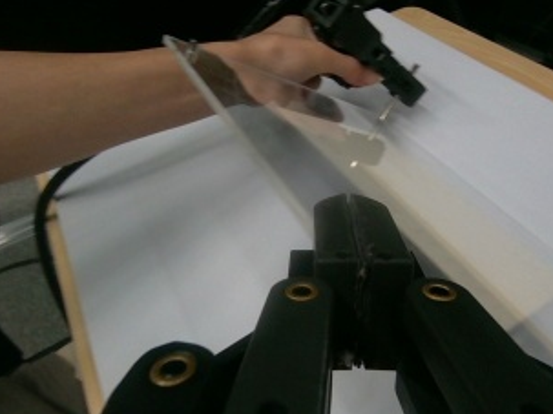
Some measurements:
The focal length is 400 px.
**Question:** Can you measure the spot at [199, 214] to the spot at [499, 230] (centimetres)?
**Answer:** 25.9 cm.

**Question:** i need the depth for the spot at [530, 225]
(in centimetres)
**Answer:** 31.2 cm.

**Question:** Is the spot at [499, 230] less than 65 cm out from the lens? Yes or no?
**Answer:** Yes.

